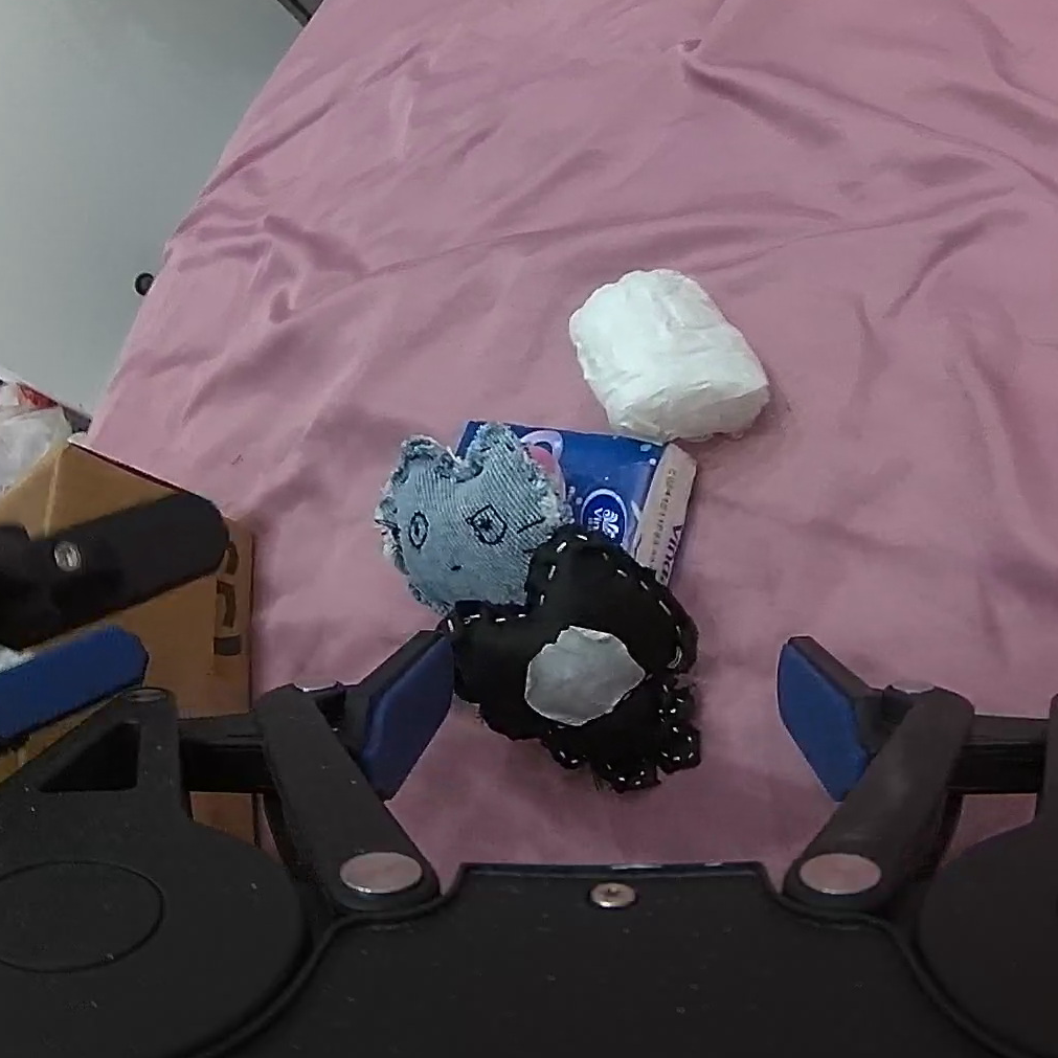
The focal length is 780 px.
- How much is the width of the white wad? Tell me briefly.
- The white wad: about 40 mm.
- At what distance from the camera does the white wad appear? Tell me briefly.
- 189 mm, roughly.
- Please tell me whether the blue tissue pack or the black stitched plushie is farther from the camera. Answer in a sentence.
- The blue tissue pack lies farther out.
